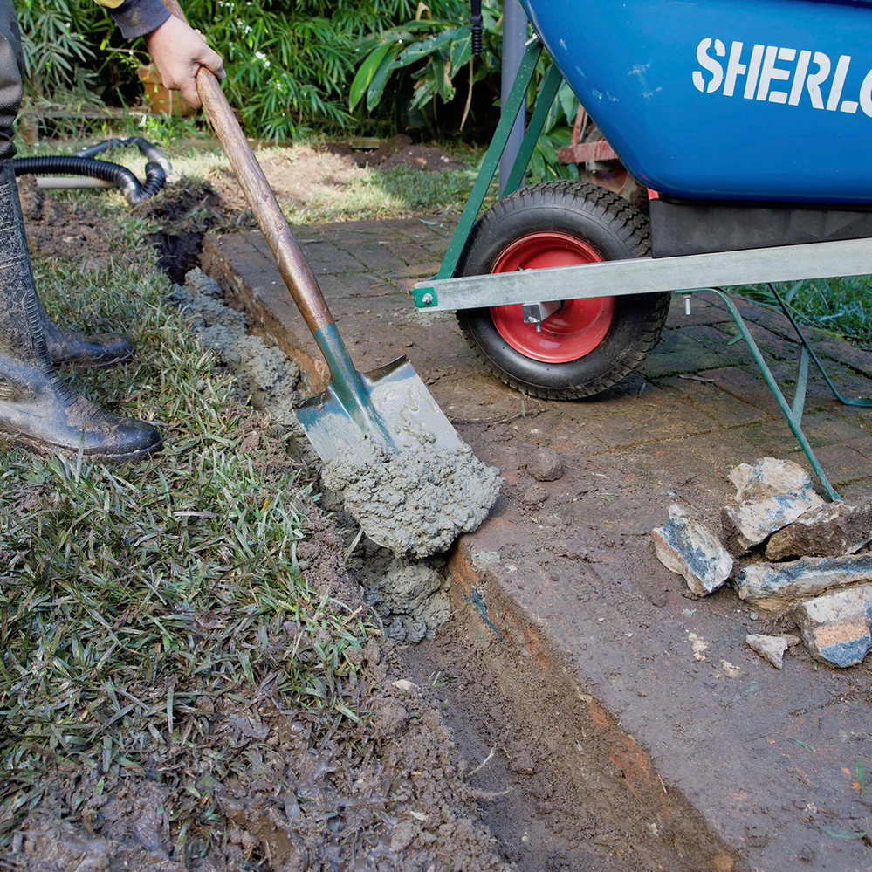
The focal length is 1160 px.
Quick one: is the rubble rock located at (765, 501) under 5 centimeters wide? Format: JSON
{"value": false}
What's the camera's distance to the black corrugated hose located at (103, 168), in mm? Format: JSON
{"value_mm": 3088}
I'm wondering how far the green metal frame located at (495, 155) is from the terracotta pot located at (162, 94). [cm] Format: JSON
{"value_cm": 240.7}
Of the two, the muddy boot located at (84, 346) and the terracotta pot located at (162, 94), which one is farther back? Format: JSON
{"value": "terracotta pot"}
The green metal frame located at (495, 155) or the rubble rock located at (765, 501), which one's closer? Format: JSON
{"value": "rubble rock"}
